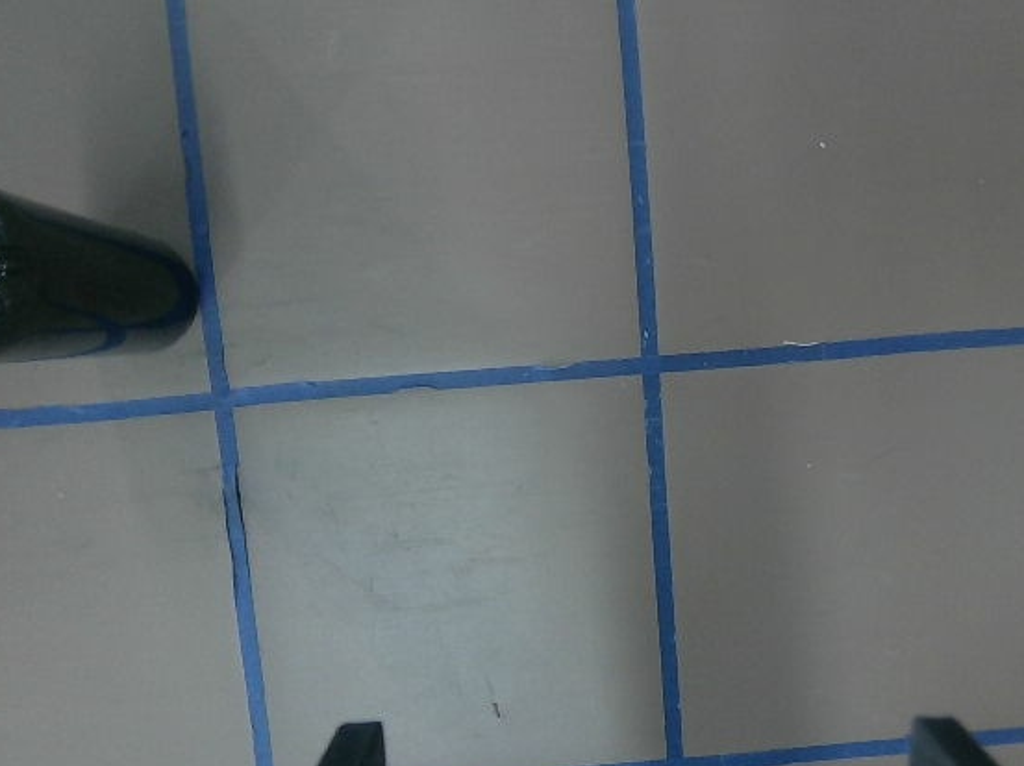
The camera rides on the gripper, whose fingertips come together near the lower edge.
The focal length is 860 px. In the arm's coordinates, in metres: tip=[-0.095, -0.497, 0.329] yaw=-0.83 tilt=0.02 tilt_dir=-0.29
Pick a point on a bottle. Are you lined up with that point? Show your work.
Bottle: pixel (71, 285)
Going straight down, the gripper lands at: (588, 477)
Gap right in the image ≈ -0.219 m
Gap up in the image ≈ 0.101 m
Image right, in the arm's axes = (cos(yaw), sin(yaw)) = (cos(-0.83), sin(-0.83)) = (0.675, -0.738)
Image up, in the arm's axes = (-sin(yaw), cos(yaw)) = (0.738, 0.675)
Move = gap right * image right + gap up * image up = -0.219 * (0.675, -0.738) + 0.101 * (0.738, 0.675) = (-0.073, 0.230) m
New position = tip + move = (-0.095, -0.497) + (-0.073, 0.230) = (-0.168, -0.267) m
Length of the move = sqrt((-0.073)^2 + 0.230^2) = 0.241 m
Lined up (within 0.02 m)? 0.241 >= 0.02, so no
